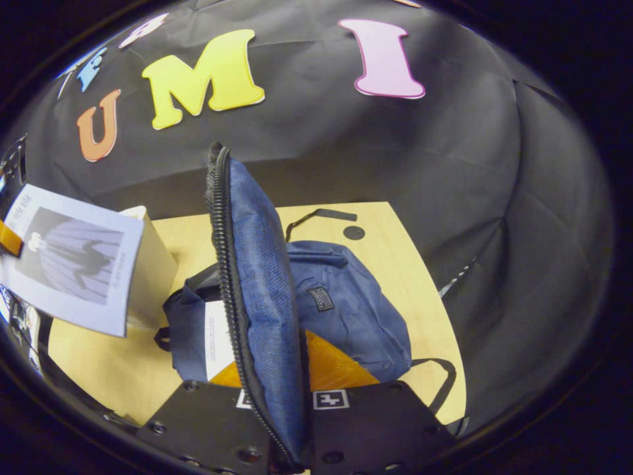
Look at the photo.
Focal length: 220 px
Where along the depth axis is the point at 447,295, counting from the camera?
About 80.6 centimeters
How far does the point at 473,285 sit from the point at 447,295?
About 19.0 centimeters
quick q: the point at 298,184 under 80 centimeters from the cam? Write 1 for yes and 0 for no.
1
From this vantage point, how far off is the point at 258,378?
About 6.0 centimeters
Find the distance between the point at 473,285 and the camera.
About 63.7 centimeters
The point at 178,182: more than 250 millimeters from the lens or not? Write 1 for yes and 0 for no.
1
